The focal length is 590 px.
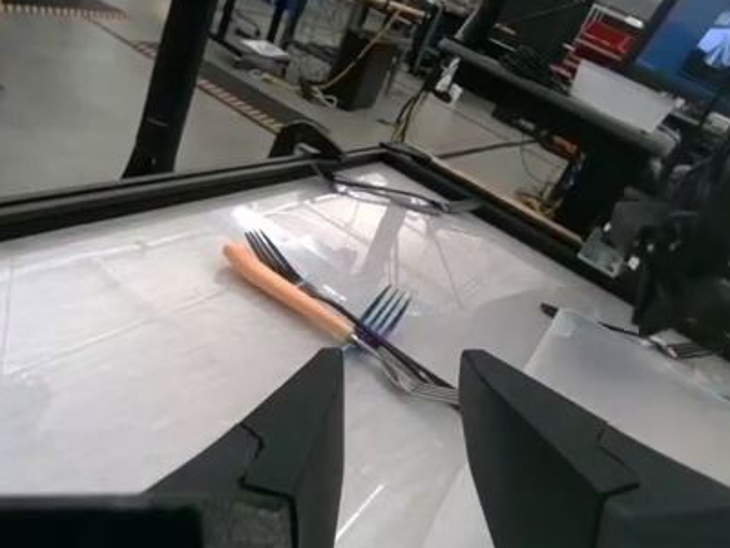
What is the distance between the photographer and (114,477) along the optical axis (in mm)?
251

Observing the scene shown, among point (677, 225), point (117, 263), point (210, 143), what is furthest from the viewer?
point (210, 143)

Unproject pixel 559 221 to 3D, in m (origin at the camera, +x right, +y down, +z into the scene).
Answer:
(0.373, -0.100, 1.146)

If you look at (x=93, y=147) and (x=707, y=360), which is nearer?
(x=707, y=360)

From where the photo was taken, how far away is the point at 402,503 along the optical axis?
0.30 meters

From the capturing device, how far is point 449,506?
0.31m

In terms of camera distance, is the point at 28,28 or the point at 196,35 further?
the point at 28,28

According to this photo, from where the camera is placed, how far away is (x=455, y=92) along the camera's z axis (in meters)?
1.32

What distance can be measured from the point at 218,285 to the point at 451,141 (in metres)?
4.05

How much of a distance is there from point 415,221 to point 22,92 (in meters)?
2.82

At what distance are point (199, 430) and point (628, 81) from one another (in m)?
1.05

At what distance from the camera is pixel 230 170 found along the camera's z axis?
21.73 inches

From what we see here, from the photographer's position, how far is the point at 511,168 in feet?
13.63

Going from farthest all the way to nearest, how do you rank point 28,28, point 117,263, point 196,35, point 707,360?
point 28,28 → point 196,35 → point 707,360 → point 117,263

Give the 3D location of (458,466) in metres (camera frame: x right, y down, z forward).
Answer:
(0.053, 0.110, 0.340)

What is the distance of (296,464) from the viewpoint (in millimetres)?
64

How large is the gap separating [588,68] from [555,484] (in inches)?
48.17

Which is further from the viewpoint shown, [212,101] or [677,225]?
[212,101]

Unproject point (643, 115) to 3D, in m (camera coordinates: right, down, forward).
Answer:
(0.511, -0.291, 1.092)

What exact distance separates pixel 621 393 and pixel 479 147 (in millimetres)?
3995

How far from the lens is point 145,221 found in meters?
0.44

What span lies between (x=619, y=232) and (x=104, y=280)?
0.43m

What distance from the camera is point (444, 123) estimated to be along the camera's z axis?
4415mm
